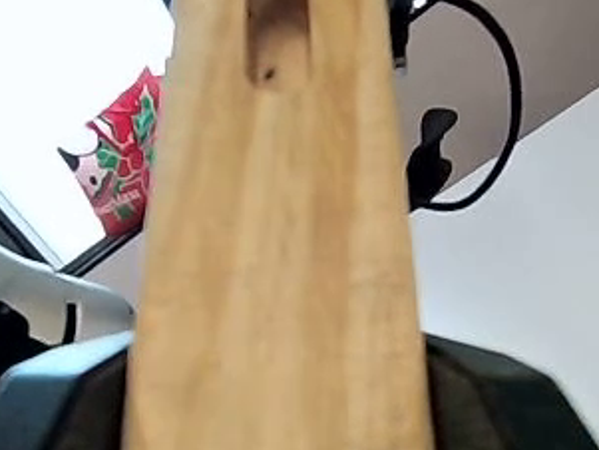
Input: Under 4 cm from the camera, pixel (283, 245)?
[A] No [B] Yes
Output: A
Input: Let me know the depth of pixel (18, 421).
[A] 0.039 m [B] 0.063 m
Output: B
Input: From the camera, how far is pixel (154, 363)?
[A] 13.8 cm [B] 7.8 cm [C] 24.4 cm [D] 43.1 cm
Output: B
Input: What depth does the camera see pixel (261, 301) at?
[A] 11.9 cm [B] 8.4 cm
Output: B
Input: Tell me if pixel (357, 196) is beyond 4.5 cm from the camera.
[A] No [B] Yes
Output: B
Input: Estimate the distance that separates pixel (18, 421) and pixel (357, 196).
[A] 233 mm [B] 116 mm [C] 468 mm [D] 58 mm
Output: D
